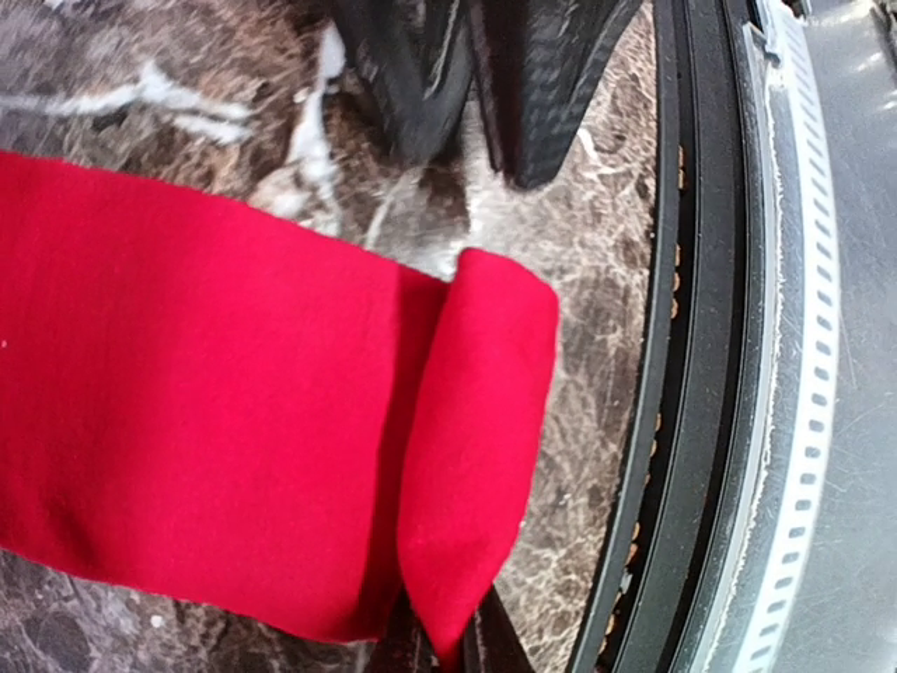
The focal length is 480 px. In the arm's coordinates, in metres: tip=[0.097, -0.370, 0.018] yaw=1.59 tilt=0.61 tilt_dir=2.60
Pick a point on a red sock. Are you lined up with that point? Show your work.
Red sock: at (269, 424)
Spot straight below the gripper: (440, 582)
Gap right in the image ≈ -0.033 m
Gap up in the image ≈ 0.037 m
Image right, in the arm's axes = (cos(yaw), sin(yaw)) = (cos(1.59), sin(1.59)) = (-0.019, 1.000)
Image up, in the arm's axes = (-sin(yaw), cos(yaw)) = (-1.000, -0.019)
Move = gap right * image right + gap up * image up = -0.033 * (-0.019, 1.000) + 0.037 * (-1.000, -0.019) = (-0.036, -0.034) m
Goal = tip + move = (0.097, -0.370) + (-0.036, -0.034) = (0.061, -0.404) m
Length of the move = sqrt((-0.036)^2 + (-0.034)^2) = 0.050 m
Lined up (within 0.02 m)? 0.050 >= 0.02, so no
